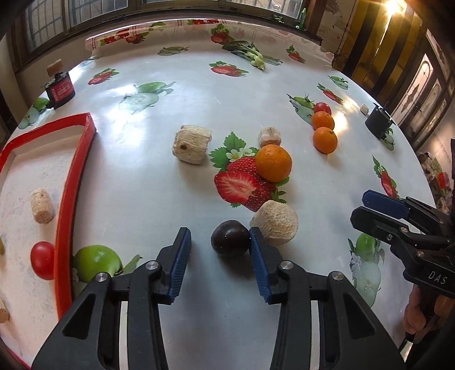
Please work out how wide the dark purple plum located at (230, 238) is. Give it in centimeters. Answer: About 2.5 cm across.
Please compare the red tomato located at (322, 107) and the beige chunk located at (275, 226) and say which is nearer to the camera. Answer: The beige chunk is the nearer one.
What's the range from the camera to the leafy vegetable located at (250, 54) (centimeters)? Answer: The leafy vegetable located at (250, 54) sits about 32.5 cm away.
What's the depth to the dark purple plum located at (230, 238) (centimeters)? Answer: About 10.7 cm from the camera.
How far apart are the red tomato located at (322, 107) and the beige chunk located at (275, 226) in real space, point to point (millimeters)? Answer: Close to 229 mm.
